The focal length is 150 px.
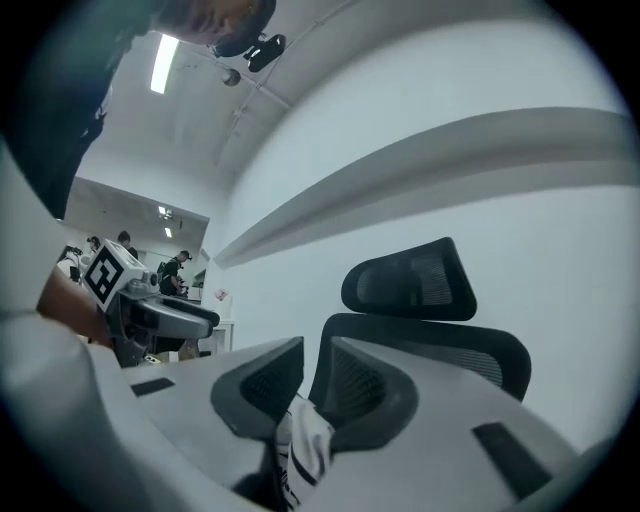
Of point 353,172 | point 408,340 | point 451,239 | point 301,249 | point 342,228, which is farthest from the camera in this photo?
point 301,249

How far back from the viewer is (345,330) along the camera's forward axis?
0.43m

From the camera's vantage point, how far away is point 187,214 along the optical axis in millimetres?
1858

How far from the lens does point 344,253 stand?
575 millimetres

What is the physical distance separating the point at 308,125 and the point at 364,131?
1.843 ft

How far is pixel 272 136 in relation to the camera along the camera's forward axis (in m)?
1.34

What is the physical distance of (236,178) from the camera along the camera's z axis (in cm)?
217.7

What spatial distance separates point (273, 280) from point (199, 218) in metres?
2.14

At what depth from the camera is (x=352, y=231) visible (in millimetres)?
573

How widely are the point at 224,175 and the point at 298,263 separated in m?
2.59

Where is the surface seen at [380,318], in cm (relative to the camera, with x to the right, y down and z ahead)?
(15.6, 16.4, 36.7)

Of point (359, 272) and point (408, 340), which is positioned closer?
point (408, 340)

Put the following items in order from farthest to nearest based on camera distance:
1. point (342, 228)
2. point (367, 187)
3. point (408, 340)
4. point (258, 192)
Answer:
point (258, 192)
point (342, 228)
point (367, 187)
point (408, 340)

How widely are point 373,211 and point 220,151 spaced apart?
2770mm

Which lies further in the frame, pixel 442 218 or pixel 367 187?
pixel 367 187

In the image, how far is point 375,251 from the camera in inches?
19.17

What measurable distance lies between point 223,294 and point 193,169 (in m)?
2.12

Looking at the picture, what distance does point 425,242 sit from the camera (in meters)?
0.38

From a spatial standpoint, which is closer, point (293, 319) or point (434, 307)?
point (434, 307)

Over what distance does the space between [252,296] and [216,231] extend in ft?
5.48

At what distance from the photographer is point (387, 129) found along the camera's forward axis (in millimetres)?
352

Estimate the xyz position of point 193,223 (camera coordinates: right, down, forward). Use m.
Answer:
(-3.920, -1.006, 3.785)

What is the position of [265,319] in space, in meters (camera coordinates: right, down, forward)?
(-0.340, 0.387, 0.854)
